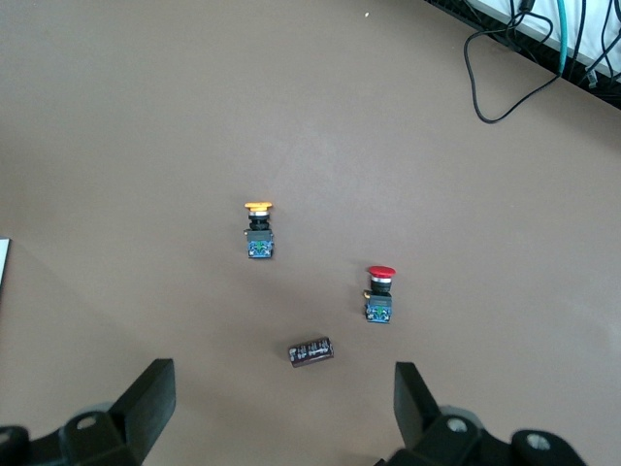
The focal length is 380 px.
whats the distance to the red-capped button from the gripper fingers 15.5 inches
